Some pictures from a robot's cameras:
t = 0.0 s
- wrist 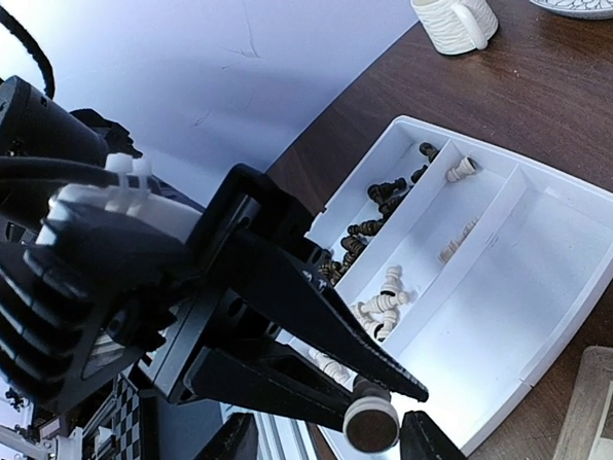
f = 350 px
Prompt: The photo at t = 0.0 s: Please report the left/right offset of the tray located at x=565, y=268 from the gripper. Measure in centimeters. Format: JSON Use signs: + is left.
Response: {"left_cm": -17.5}

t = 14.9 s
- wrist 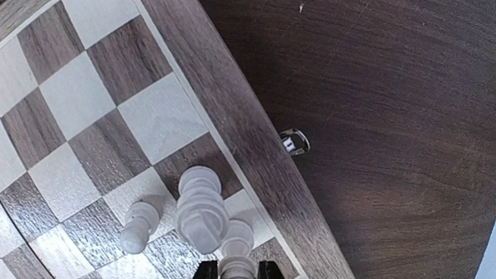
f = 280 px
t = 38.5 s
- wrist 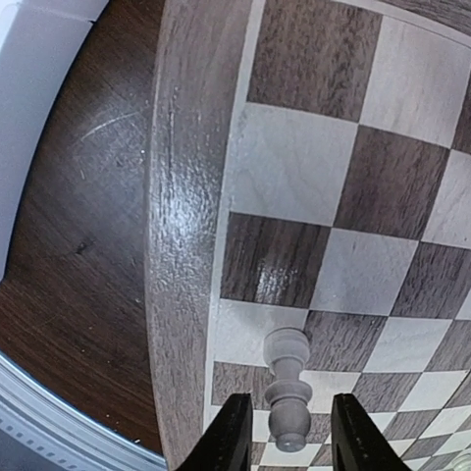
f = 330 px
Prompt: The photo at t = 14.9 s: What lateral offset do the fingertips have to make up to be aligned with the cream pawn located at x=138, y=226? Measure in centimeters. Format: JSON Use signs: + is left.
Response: {"left_cm": 3.9}

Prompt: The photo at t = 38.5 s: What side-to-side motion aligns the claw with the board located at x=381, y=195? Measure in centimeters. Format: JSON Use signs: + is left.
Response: {"left_cm": -2.5}

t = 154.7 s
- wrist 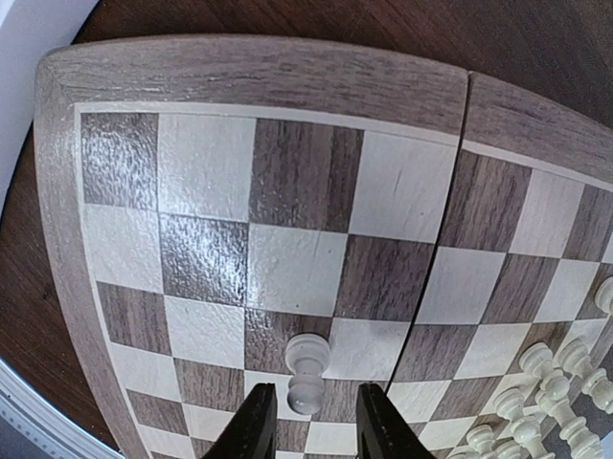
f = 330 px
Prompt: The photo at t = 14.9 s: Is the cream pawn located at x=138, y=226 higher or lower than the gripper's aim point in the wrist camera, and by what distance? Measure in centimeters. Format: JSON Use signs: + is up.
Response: {"up_cm": 0.9}

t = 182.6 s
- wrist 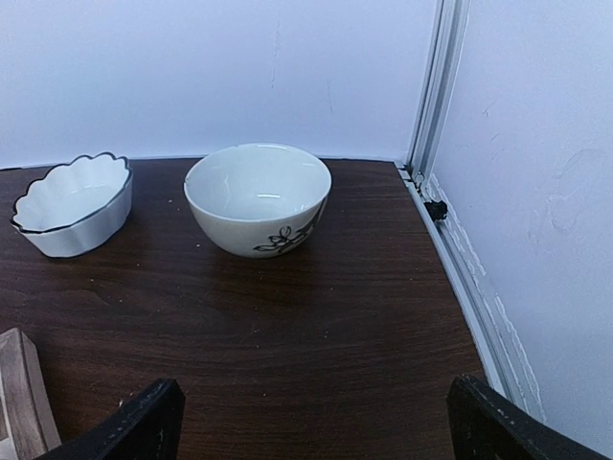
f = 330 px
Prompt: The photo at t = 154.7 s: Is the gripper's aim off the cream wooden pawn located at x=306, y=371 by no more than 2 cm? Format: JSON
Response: {"answer": true}

